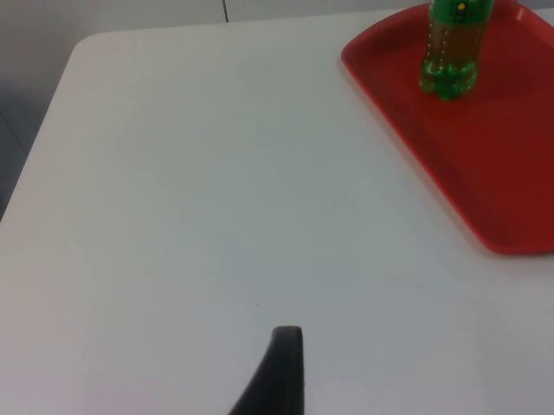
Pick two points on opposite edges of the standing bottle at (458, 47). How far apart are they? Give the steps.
True size ≈ 5.3 cm
Opposite edges: (428, 43), (478, 51)
Apparent size = √((478 - 428)² + (51 - 43)²) = 51 px
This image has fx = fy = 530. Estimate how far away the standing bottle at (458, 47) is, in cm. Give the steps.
Distance from the camera = focal length × true size / apparent size = 530 × 5.3 / 51 = 55.1 cm
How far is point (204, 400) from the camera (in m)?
0.400
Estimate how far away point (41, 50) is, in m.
0.770
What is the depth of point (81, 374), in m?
0.421
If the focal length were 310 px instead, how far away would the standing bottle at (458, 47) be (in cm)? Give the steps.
Distance from the camera = focal length × true size / apparent size = 310 × 5.3 / 51 = 32.2 cm
